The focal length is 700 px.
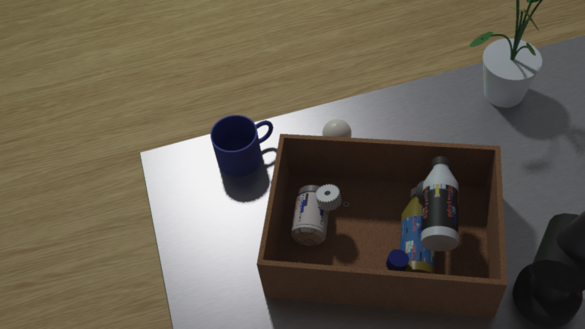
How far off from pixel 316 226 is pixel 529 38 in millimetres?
1602

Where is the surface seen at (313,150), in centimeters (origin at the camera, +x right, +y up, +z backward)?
(3.7, 2.5, -125.3)

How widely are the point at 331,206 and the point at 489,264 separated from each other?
28.1 cm

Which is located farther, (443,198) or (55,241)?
(55,241)

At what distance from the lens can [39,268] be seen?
2075 millimetres

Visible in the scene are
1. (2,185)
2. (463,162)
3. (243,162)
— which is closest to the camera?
(463,162)

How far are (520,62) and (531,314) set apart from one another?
1.594 feet

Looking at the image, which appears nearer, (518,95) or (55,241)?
(518,95)

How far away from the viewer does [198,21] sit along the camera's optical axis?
2.65 metres

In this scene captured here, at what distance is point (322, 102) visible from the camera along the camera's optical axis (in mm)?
2369

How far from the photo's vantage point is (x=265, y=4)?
2677 mm

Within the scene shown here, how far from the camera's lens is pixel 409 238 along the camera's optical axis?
1.17 m

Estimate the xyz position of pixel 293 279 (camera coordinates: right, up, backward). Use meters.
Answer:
(0.002, -0.183, -1.117)

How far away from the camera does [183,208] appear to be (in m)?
1.31

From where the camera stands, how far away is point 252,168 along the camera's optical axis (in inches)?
52.48

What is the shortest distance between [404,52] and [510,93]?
116.5 centimetres

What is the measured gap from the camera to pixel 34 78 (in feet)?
8.33
